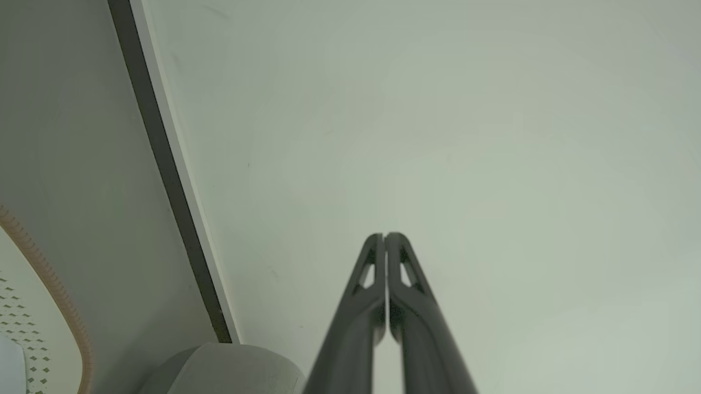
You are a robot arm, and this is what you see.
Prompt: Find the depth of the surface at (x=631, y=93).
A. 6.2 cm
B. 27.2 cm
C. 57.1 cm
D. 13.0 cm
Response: C. 57.1 cm

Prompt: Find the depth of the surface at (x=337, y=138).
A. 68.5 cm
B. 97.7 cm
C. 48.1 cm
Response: A. 68.5 cm

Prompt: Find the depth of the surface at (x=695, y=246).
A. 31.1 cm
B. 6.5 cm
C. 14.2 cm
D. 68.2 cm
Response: D. 68.2 cm

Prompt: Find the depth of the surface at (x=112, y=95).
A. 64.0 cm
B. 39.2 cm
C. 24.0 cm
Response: A. 64.0 cm

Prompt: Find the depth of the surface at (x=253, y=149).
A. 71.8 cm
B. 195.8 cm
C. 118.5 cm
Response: A. 71.8 cm

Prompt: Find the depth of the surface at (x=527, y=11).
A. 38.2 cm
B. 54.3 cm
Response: B. 54.3 cm

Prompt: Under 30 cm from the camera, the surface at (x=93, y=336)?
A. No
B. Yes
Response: A. No

